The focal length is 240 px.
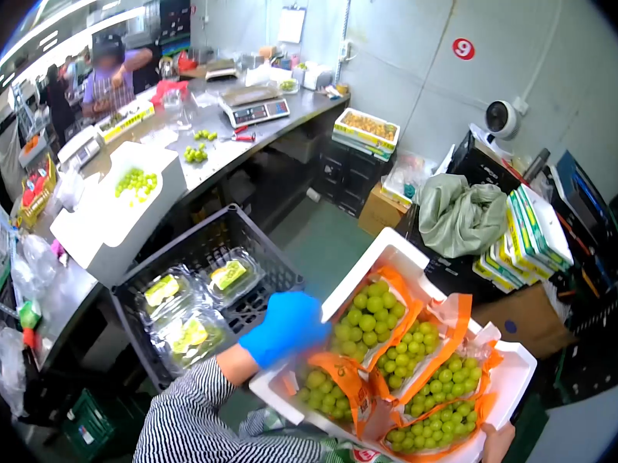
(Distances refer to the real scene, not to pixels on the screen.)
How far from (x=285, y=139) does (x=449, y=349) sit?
6.121 feet

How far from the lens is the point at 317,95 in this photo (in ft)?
5.172

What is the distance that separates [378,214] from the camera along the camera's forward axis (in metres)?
1.803

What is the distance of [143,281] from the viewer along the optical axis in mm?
571

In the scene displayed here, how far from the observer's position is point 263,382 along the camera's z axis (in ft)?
0.962

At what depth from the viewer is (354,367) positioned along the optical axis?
0.370 meters

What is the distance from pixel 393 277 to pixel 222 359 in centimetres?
34.5

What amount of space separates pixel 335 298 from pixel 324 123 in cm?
166.7

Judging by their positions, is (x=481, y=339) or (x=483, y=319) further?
(x=483, y=319)

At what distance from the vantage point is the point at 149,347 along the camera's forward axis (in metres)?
0.483

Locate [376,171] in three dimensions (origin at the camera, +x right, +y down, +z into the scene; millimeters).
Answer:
(472, -424, 1579)

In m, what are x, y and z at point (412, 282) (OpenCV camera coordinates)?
(0.201, 0.099, 0.421)

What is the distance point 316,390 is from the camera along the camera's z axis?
33.7 cm

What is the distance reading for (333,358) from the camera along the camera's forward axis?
0.346m

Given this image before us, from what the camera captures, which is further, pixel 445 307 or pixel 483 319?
pixel 483 319

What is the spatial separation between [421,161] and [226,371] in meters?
1.860

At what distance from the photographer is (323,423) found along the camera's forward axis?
11.87 inches

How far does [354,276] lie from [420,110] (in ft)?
5.706

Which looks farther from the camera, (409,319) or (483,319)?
(483,319)

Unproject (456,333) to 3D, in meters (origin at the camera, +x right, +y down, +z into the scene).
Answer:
(0.303, 0.210, 0.385)

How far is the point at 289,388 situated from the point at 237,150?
0.970 m
